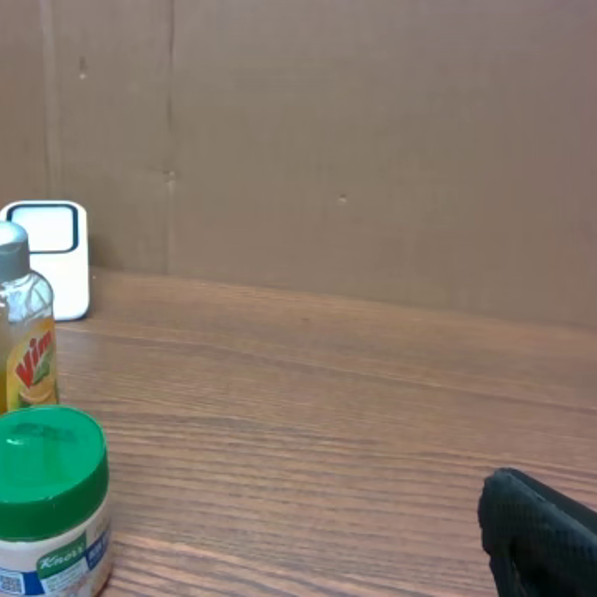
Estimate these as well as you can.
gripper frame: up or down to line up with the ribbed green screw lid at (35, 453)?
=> Down
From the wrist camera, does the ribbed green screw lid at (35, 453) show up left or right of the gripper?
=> Left
